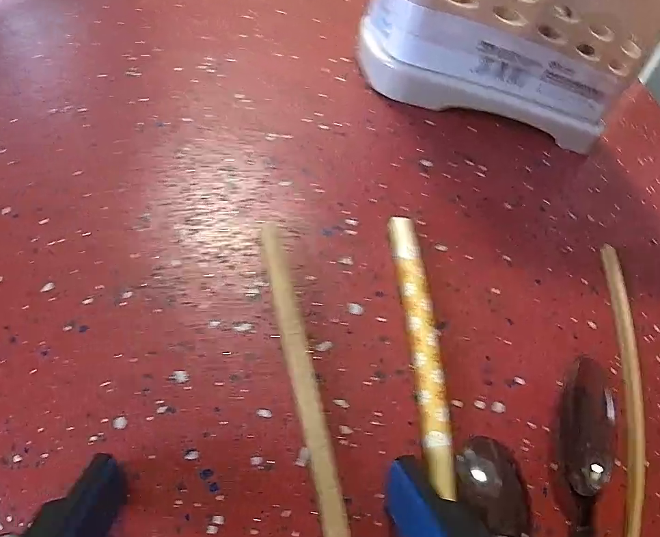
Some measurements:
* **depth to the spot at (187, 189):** 159 mm.
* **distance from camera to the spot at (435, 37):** 177 mm.
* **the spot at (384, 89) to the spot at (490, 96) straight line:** 56 mm.
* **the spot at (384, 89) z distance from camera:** 207 mm.
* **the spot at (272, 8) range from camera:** 257 mm.
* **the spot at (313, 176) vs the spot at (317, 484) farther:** The spot at (313, 176).
